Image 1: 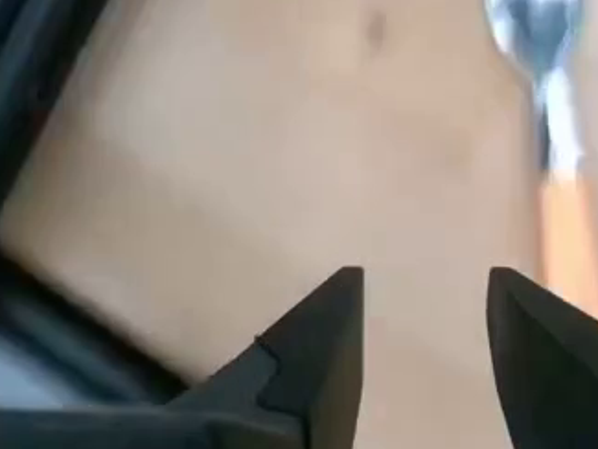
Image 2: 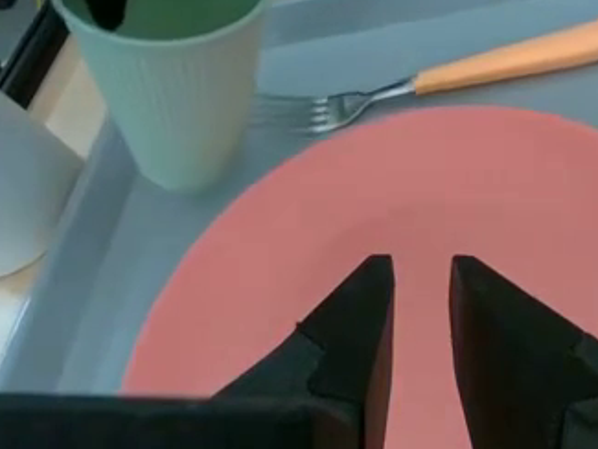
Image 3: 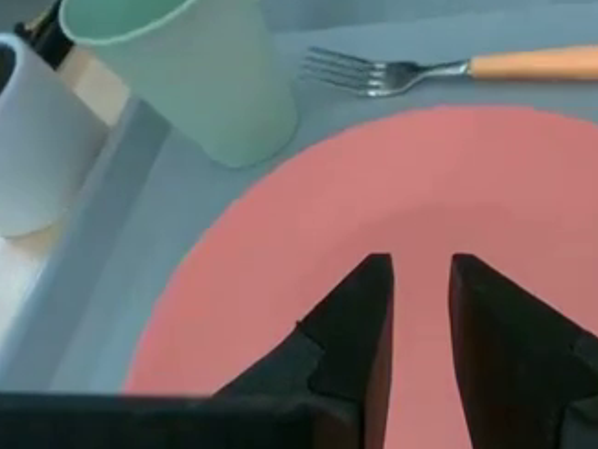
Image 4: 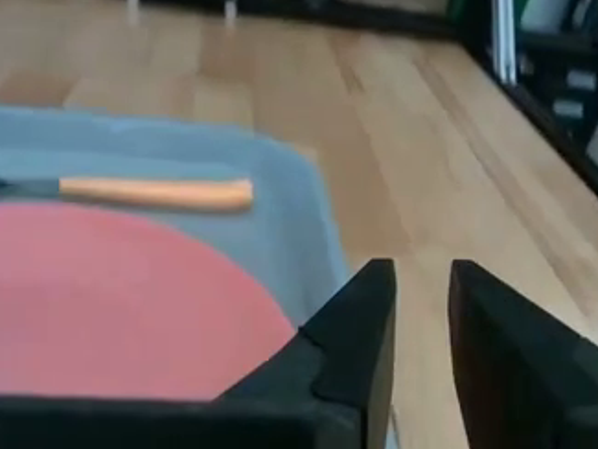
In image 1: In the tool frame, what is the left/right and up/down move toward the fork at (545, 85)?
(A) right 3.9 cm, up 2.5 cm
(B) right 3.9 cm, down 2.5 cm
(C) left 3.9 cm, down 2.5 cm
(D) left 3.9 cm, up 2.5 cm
(A) right 3.9 cm, up 2.5 cm

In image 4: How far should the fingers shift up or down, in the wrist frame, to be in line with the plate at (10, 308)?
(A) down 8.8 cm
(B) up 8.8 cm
(A) down 8.8 cm

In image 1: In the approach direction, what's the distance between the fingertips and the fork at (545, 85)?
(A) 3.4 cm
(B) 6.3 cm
(B) 6.3 cm

